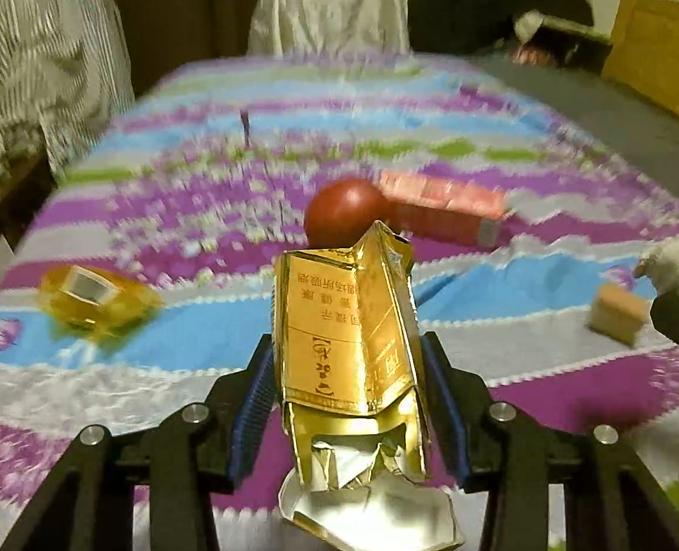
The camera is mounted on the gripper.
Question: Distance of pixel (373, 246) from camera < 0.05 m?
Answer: Nope.

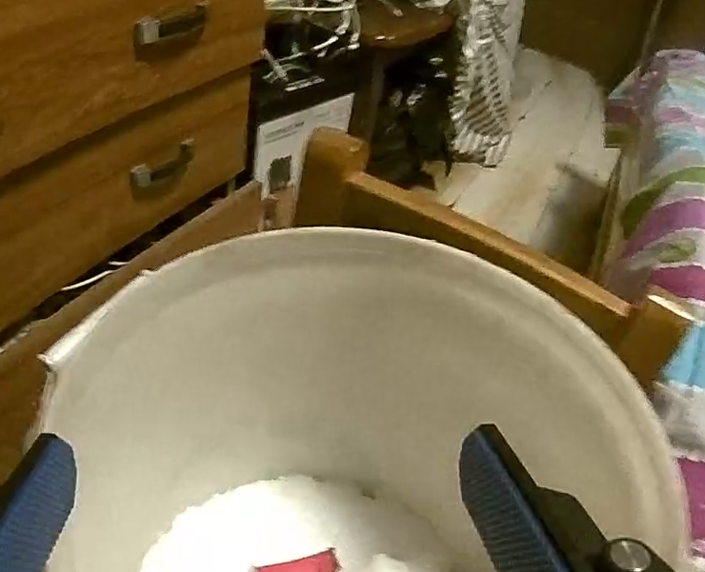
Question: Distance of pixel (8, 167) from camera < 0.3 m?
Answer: Nope.

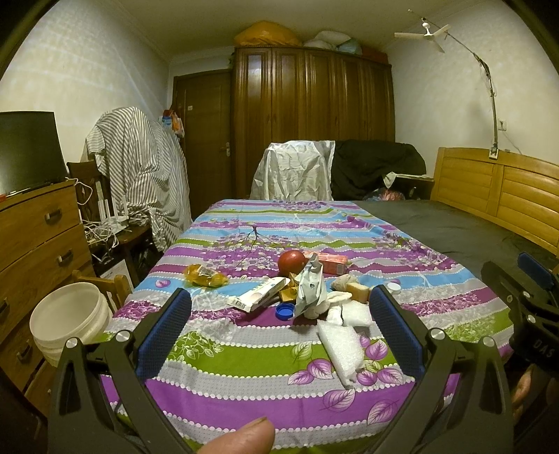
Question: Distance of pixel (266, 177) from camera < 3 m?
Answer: Yep.

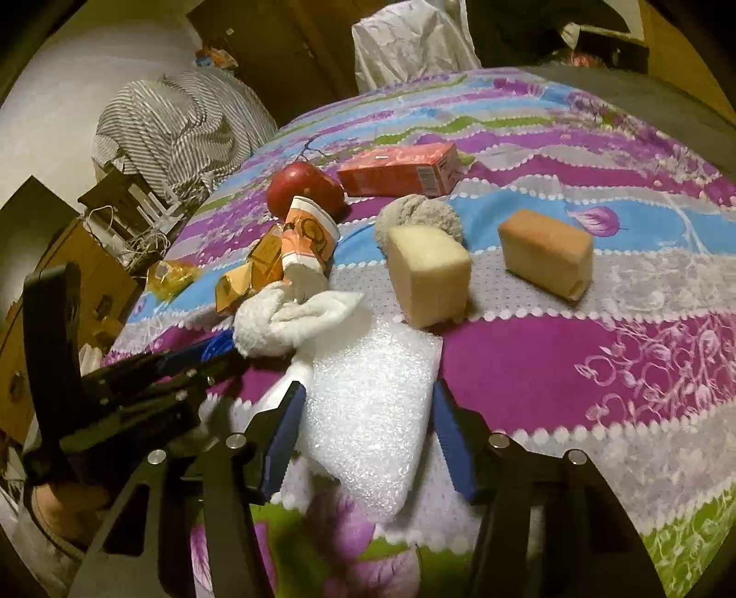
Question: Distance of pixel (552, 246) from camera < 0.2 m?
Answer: Yep.

